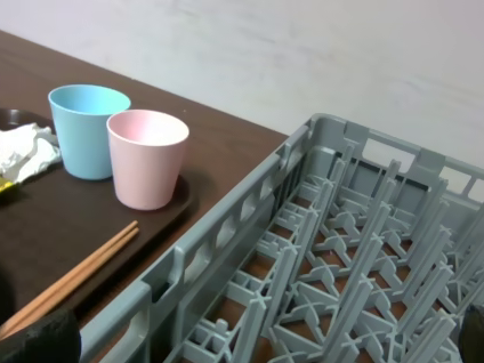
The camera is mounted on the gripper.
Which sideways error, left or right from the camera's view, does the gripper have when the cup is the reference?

right

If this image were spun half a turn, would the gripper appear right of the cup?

no

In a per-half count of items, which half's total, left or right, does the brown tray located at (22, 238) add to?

left

